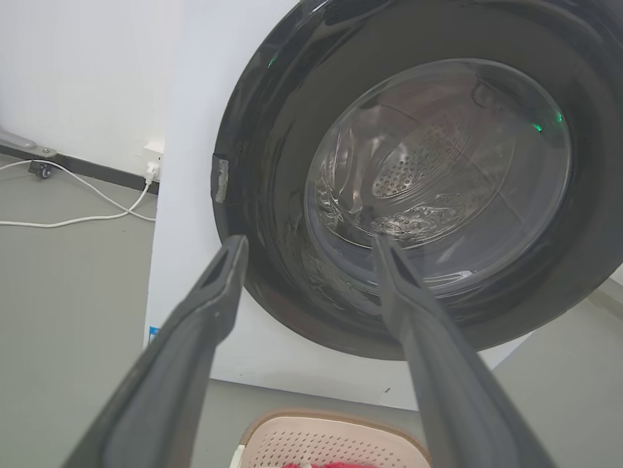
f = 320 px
depth to point (x=267, y=184): 13.7 in
camera proximity point (x=371, y=296) vs point (x=394, y=387): Point (x=371, y=296)
point (x=352, y=204) camera distance: 17.5 in
distance camera to point (x=128, y=320): 26.8 in
camera range to point (x=114, y=377): 22.8 in
